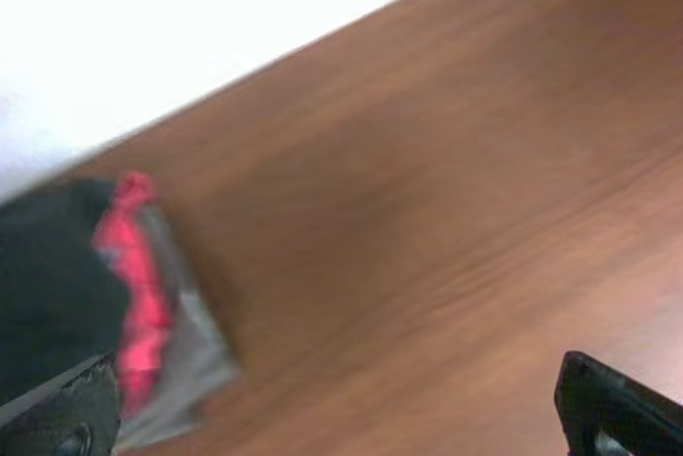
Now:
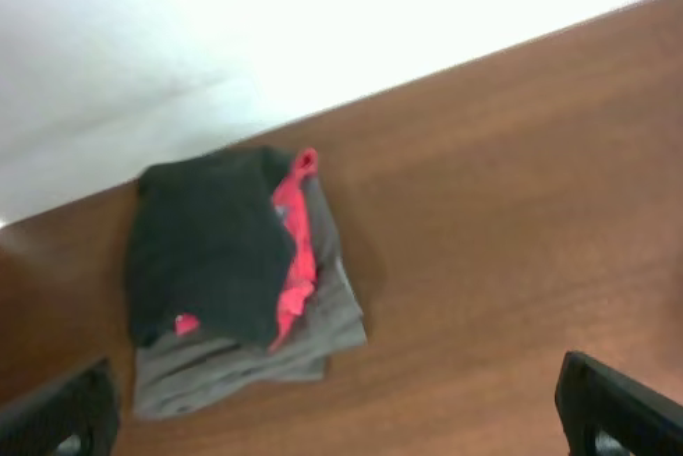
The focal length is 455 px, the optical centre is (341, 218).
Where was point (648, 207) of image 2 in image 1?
[484, 175]
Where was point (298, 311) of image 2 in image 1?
[148, 366]
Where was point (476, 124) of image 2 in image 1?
[314, 115]
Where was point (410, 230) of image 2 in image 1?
[264, 241]
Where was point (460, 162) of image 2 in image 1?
[304, 158]
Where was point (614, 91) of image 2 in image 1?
[438, 64]
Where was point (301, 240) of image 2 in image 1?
[138, 282]
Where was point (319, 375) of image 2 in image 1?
[191, 425]
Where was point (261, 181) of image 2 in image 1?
[75, 225]
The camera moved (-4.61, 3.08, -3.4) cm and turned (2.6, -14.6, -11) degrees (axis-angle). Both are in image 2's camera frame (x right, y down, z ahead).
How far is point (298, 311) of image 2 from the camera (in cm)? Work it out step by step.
Match in image 1: (148, 366)
Lens distortion: small
Corrected for the turn = (148, 366) rotated by (-2.6, 14.6, 11) degrees = (247, 350)
Disparity in x = 247 - 298 = -51 px
Pixels from centre = 247 - 341 = -94 px
Depth = (focal length · move right - pixels from centre · move ahead) / disparity = (455 · (-4.61) - (-94) · (-3.4)) / (-51) = (-2097.55 - 319.6) / (-51) = -2417.15 / (-51) = 47.4 cm
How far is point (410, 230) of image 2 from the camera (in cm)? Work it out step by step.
Match in image 1: (264, 241)
Lens distortion: small
Corrected for the turn = (264, 241) rotated by (-2.6, 14.6, 11) degrees = (375, 257)
Disparity in x = 375 - 410 = -35 px
Pixels from centre = 375 - 341 = 34 px
Depth = (focal length · move right - pixels from centre · move ahead) / disparity = (455 · (-4.61) - 34 · (-3.4)) / (-35) = (-2097.55 - (-115.6)) / (-35) = -1981.95 / (-35) = 56.6 cm
